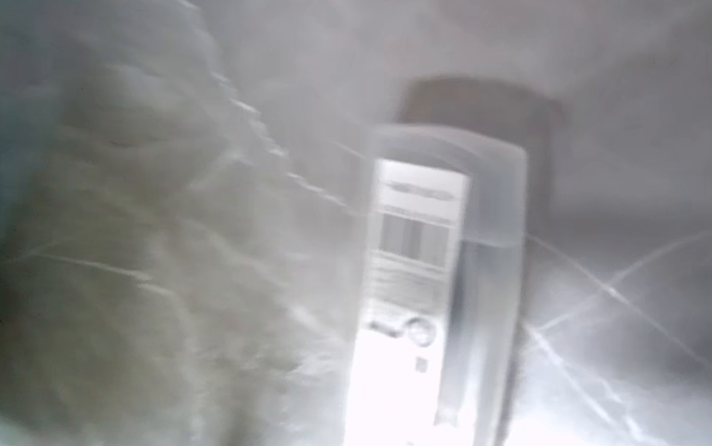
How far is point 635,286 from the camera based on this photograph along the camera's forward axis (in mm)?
117

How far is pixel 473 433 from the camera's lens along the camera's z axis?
0.124 meters

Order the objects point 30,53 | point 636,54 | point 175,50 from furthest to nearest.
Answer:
point 30,53 → point 175,50 → point 636,54

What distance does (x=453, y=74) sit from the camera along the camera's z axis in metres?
0.136

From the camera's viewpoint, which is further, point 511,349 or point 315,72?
point 315,72

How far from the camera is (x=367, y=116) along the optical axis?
5.89 inches

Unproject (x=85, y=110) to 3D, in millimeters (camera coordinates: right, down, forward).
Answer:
(-118, -45, 218)

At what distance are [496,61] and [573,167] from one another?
3.2cm

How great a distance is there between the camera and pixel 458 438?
4.93 inches

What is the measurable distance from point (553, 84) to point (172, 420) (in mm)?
188

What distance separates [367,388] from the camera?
135 millimetres

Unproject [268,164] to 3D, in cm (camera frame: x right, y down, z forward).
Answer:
(-2.9, -1.8, 17.0)

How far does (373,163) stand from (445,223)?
3.8cm

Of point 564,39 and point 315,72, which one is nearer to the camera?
point 564,39

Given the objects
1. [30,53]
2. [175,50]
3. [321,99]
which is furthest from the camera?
[30,53]

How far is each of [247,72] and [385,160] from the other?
0.071 meters

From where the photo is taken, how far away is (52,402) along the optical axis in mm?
258

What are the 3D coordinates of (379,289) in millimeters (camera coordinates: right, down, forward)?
(6, 16, 131)

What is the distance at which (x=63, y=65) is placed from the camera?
22.3 centimetres

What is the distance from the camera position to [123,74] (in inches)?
8.00

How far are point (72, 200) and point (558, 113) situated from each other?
21.0cm

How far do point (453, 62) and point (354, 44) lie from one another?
3.1 cm

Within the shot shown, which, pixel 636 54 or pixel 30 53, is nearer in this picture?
pixel 636 54
